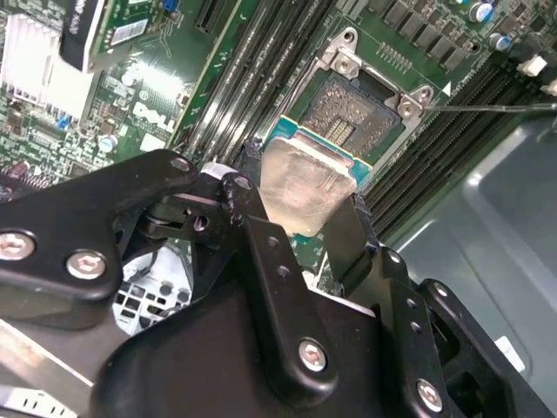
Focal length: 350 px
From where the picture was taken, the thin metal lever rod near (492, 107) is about 20 centimeters away.
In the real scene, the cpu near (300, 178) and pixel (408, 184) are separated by 11 centimeters, point to point.
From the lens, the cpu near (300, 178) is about 14 centimeters away.
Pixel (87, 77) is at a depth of 19 centimeters.
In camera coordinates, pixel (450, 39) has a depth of 18 centimeters.
